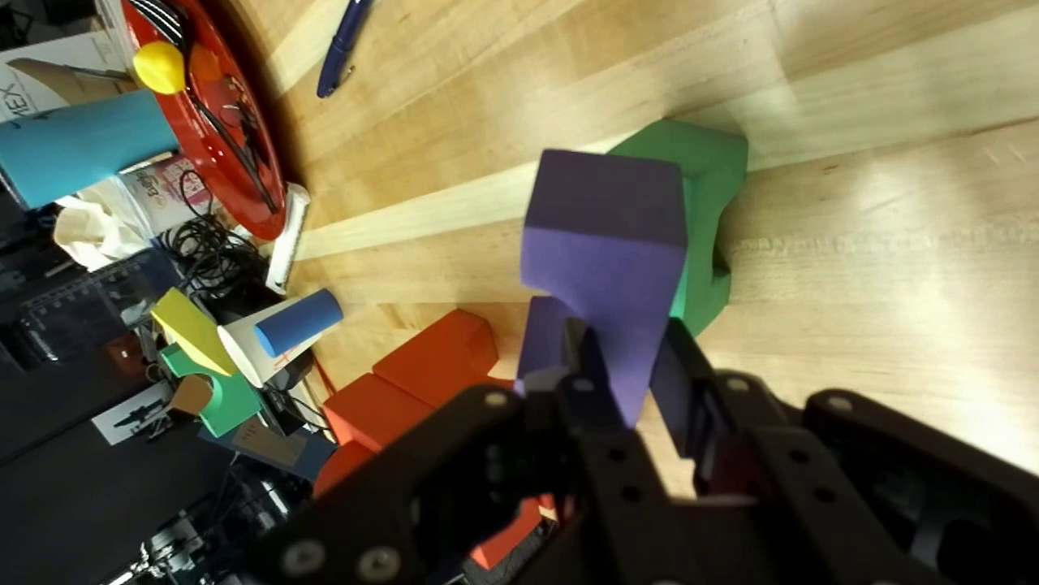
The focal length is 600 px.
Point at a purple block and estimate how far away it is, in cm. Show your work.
Pixel: (604, 228)
Endpoints: (521, 264), (673, 299)
Apparent size = √((673 - 521)² + (299 - 264)²) = 156 px
Physical size ≈ 4.0 cm
Depth = focal length · physical size / apparent size = 600 · 4.0 / 156 = 15.4 cm
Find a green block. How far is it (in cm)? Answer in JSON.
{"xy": [704, 151], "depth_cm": 19.8}
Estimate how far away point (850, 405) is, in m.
0.117
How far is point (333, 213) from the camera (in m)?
0.484
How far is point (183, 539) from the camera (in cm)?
384.3
